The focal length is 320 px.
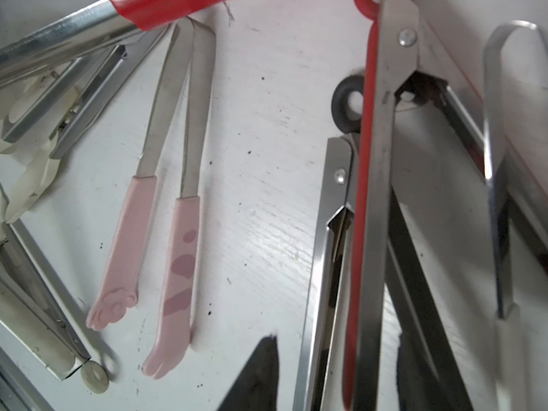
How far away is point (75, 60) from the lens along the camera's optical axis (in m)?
0.20

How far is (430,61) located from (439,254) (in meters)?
0.07

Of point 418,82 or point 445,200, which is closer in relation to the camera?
point 418,82

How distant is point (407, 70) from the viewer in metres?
0.09

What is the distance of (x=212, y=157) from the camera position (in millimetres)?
185

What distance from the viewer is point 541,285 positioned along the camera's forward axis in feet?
0.34

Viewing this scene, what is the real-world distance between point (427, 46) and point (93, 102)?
211 millimetres

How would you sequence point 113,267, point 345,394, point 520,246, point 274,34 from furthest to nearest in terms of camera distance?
1. point 113,267
2. point 274,34
3. point 520,246
4. point 345,394

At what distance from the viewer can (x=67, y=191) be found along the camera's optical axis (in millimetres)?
273

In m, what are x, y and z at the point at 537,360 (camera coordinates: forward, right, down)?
(0.111, 0.098, 0.054)

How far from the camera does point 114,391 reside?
27.9 cm

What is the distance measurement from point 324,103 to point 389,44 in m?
0.05

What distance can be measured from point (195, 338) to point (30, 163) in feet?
0.59

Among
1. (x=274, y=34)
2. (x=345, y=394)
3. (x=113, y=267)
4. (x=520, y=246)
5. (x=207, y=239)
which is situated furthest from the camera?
(x=113, y=267)

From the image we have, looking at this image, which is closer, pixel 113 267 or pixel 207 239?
pixel 207 239

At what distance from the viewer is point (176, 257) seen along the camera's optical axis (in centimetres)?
18.6

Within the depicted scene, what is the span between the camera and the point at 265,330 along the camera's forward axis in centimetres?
18.4

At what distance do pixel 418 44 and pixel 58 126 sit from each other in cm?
23.7

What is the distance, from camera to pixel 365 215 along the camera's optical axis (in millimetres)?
82

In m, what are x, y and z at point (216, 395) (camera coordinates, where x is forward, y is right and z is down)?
(0.215, -0.031, 0.105)

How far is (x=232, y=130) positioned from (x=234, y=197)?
0.03 meters

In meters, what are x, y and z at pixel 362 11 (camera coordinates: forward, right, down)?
(0.121, 0.036, -0.073)

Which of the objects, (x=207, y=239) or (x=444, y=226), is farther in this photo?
(x=207, y=239)
